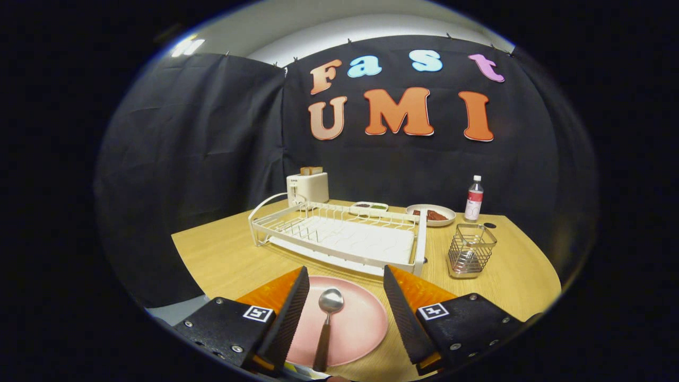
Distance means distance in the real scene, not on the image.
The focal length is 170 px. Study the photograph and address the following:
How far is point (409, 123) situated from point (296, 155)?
2.330ft

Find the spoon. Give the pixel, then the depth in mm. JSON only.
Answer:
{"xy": [325, 323], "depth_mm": 168}

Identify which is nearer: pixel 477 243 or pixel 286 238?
pixel 477 243

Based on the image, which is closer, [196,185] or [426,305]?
[426,305]

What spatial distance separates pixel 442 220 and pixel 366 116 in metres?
0.662

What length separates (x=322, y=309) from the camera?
195 mm

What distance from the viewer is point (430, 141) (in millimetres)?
681

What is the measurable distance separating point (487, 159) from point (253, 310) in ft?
2.934

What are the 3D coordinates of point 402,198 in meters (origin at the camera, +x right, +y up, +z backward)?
(0.277, -0.001, -0.808)

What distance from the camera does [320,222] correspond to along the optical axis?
0.546m

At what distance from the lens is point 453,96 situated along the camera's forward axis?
55.7 centimetres

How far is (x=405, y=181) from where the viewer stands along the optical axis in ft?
2.573

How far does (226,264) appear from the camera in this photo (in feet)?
0.947

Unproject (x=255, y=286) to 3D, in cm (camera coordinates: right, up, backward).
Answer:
(-15.7, -18.0, -23.9)

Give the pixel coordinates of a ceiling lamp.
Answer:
(187, 46)

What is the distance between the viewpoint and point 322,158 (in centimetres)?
97.4

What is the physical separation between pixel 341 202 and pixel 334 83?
80.8 cm

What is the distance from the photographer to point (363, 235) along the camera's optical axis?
18.28 inches

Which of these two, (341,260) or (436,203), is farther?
(436,203)
